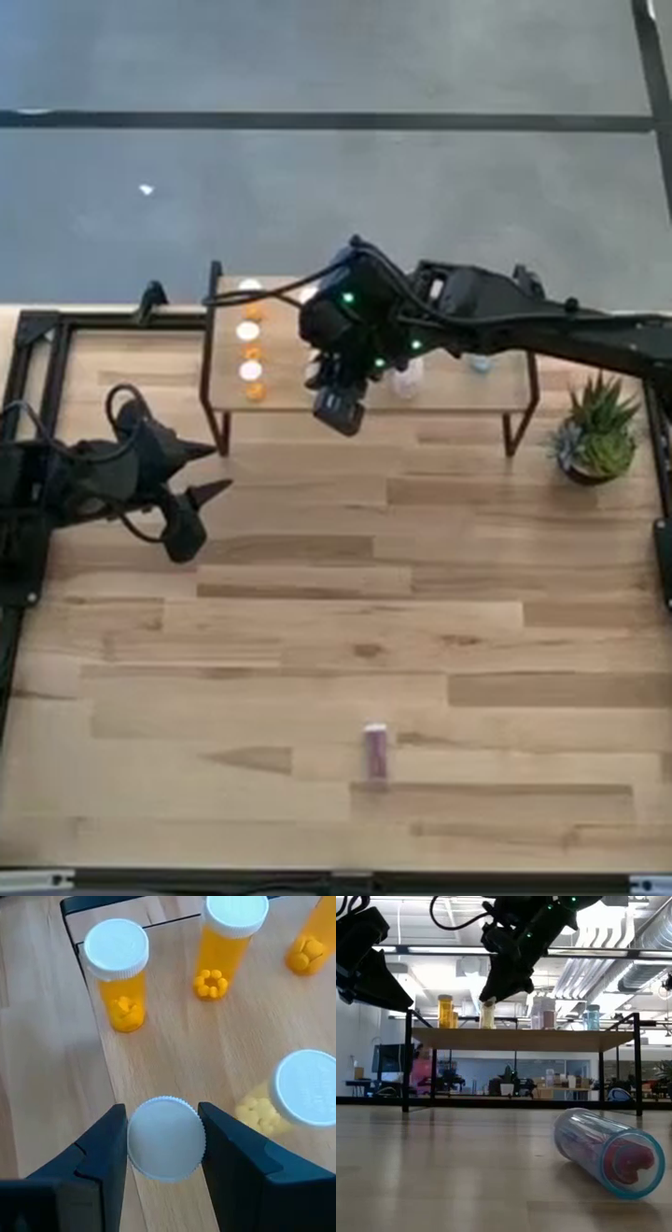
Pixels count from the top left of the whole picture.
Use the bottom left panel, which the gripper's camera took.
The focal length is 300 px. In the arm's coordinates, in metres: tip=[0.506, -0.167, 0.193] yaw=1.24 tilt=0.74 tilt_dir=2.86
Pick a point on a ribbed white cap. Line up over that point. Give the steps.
Ribbed white cap: pixel (166, 1136)
Spot straight below the gripper: (164, 1116)
Gap right in the picture: about 0.000 m
Gap up in the picture: about -0.009 m
Picture right, in the arm's axes = (cos(yaw), sin(yaw)) = (cos(1.24), sin(1.24)) = (0.325, 0.946)
Picture up, in the arm's axes = (-sin(yaw), cos(yaw)) = (-0.946, 0.325)
Move = gap right * picture right + gap up * picture up = 0.000 * (0.325, 0.946) + (-0.009) * (-0.946, 0.325) = (0.009, -0.003) m
Target = tip + move = (0.506, -0.167) + (0.009, -0.003) = (0.515, -0.170) m
Distance to move = sqrt(0.009^2 + (-0.003)^2) = 0.009 m
Lined up to begin with (within 0.02 m)? 0.009 < 0.02, so yes
